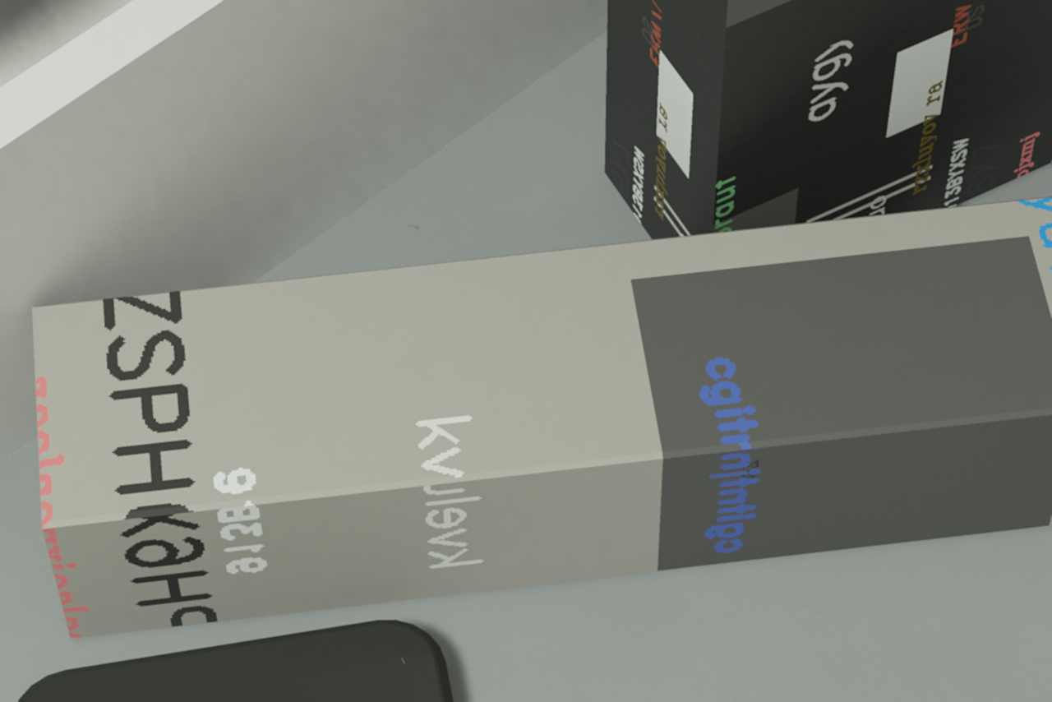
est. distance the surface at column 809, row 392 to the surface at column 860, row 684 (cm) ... 5.0
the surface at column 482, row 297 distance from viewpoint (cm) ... 51.6
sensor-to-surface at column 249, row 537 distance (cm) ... 50.1
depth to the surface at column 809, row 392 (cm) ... 50.4
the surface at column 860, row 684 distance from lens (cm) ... 51.4
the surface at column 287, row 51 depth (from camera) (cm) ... 52.4
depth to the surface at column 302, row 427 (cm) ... 50.1
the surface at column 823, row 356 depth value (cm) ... 50.8
